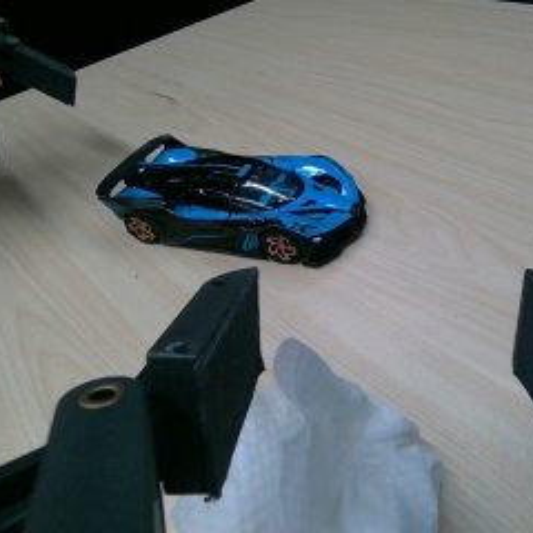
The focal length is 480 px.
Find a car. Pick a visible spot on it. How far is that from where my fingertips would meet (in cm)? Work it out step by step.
Where the fingertips would meet: at (379, 294), depth ≈ 11.2 cm
Car: at (238, 205), depth ≈ 25.6 cm
Forward = object depth − fingertip depth = 25.6 − 11.2 = 14.4 cm
Right of the fingertips ≈ -6.3 cm
Down from the fingertips ≈ -3.9 cm
Distance = √(forward² + right² + down²) = √(14.4² + (-6.3)² + (-3.9)²) = 16.2 cm
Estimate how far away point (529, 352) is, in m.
0.09
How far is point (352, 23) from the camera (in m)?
0.53
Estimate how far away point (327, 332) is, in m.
0.21
